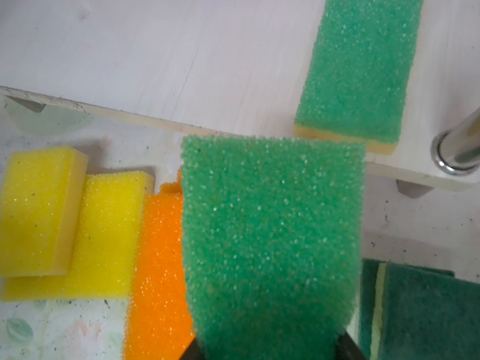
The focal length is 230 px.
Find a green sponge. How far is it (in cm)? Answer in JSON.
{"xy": [351, 105], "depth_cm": 15.0}
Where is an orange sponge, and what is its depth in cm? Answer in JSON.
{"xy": [158, 323], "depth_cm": 15.5}
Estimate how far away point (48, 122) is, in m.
0.291
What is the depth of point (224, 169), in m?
0.078
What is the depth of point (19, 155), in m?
0.229
